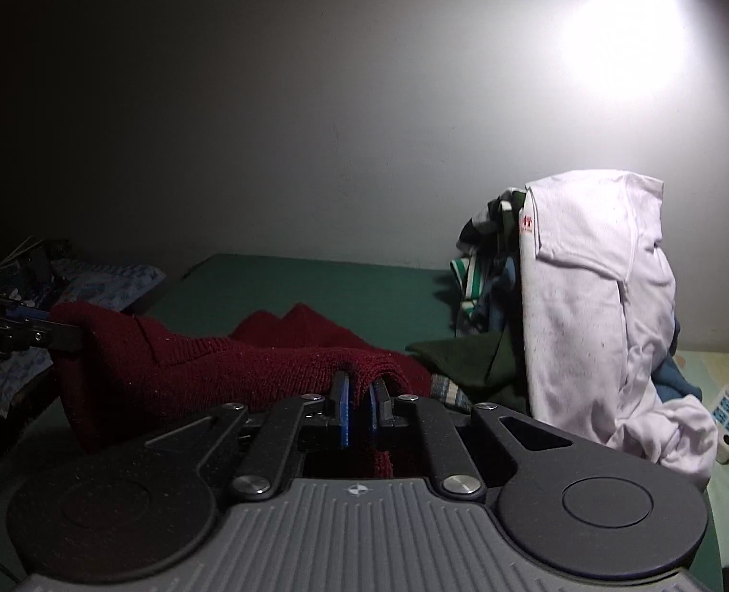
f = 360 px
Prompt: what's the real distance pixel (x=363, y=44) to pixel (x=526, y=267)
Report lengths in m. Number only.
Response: 0.372

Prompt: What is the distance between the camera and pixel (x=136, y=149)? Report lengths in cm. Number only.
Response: 56.6

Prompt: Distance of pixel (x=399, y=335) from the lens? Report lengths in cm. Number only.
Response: 44.0

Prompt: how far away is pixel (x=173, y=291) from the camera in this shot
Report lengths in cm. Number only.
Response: 54.6

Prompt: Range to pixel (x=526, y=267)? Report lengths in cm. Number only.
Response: 30.9

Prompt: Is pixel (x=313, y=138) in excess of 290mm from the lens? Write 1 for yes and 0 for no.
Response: 1

